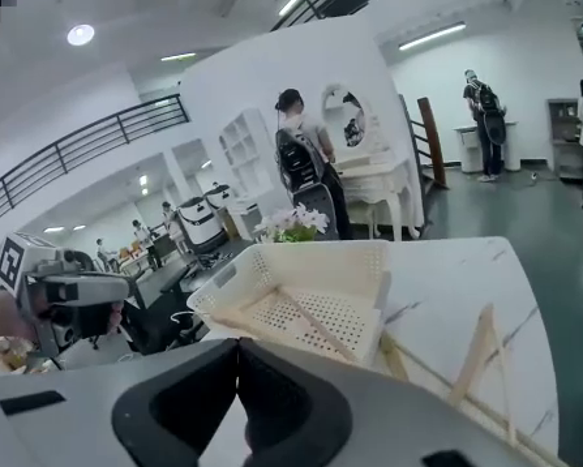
* **the surface at (356, 125) distance from the basket at (316, 328):** 197.6 centimetres
* **the surface at (397, 352)/the basket at (316, 328) closer to camera:** the surface at (397, 352)
* **camera-to-surface at (333, 217) distance:** 150.1 centimetres
* **sensor-to-surface at (218, 98) distance:** 280.7 centimetres
* **the surface at (132, 316) distance from lens:** 82.3 centimetres
* **front-most of the surface at (356, 125), the surface at (200, 129):** the surface at (356, 125)
